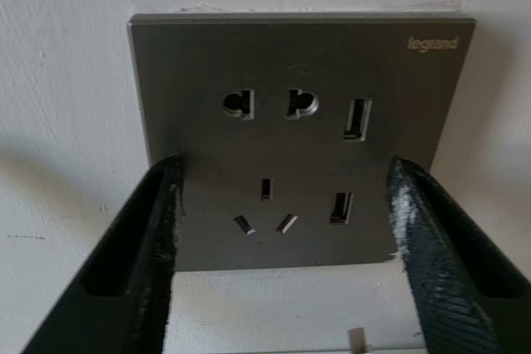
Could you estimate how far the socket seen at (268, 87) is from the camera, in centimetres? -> about 10.4 centimetres
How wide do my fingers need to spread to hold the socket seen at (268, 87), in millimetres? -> about 79 millimetres
